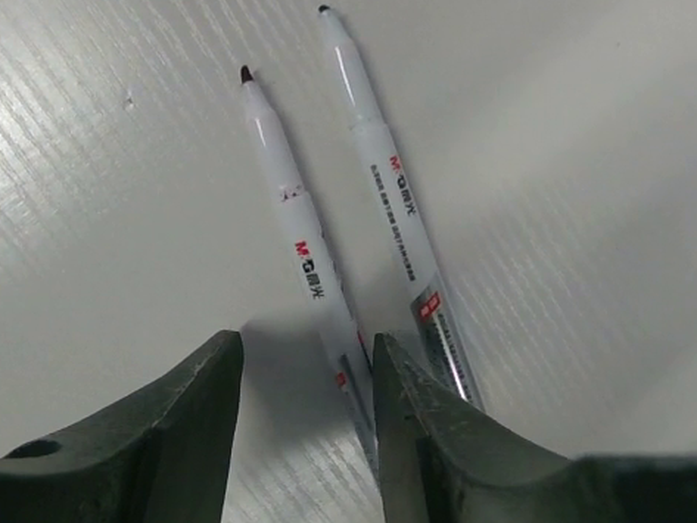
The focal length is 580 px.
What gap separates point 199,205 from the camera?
0.145 metres

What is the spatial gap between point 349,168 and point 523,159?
4.5 cm

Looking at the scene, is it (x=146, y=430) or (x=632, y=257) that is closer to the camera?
(x=146, y=430)

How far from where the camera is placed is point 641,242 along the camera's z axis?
158 mm

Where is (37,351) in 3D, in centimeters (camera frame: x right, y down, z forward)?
(-8.1, 2.3, 14.7)

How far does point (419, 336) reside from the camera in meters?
0.155

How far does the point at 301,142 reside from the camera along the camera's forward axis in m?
0.144

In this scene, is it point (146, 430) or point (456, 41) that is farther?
point (456, 41)

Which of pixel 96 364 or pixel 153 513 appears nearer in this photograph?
pixel 153 513

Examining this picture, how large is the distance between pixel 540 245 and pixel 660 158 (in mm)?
39

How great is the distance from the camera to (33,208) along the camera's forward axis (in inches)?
5.56

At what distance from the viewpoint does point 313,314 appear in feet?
0.499

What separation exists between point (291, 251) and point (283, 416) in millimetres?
45

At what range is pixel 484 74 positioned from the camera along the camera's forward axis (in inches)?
5.79

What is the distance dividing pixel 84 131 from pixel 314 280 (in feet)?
0.222

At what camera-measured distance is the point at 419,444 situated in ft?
0.264

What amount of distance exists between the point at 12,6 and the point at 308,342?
109mm

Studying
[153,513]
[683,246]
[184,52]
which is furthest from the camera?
[683,246]

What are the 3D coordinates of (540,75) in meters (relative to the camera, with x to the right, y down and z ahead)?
(0.048, -0.047, 0.148)

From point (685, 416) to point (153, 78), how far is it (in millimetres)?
173

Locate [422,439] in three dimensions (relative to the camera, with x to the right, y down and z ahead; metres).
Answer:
(0.010, 0.025, 0.082)

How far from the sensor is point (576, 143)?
152 mm

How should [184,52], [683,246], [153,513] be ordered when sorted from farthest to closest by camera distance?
[683,246] > [184,52] > [153,513]
